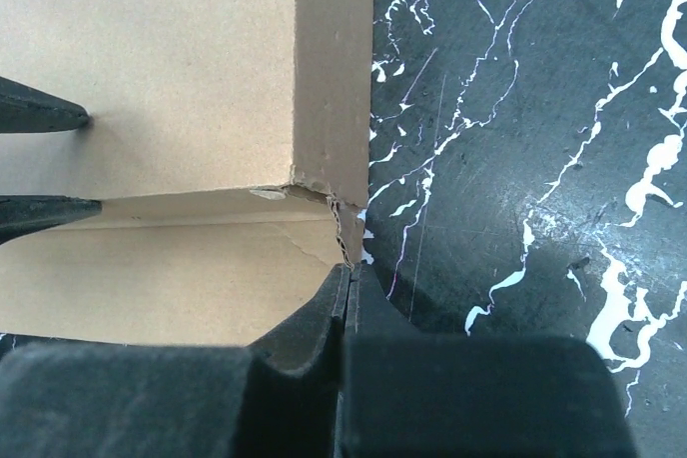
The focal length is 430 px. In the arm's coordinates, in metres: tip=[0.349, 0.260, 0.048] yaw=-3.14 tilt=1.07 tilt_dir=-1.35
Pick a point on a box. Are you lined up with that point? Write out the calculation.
Box: pixel (213, 67)
Spot straight below the gripper: (380, 276)
Gap right in the picture: about -0.034 m
Gap up in the picture: about 0.066 m
Picture right, in the arm's axes = (cos(yaw), sin(yaw)) = (cos(-3.14), sin(-3.14)) = (-1.000, -0.002)
Picture up, in the arm's axes = (-sin(yaw), cos(yaw)) = (0.002, -1.000)
Move = gap right * picture right + gap up * picture up = -0.034 * (-1.000, -0.002) + 0.066 * (0.002, -1.000) = (0.034, -0.066) m
Goal = tip + move = (0.349, 0.260) + (0.034, -0.066) = (0.383, 0.194) m
Distance to move = sqrt(0.034^2 + (-0.066)^2) = 0.074 m
Lined up (within 0.02 m)? 0.074 >= 0.02, so no
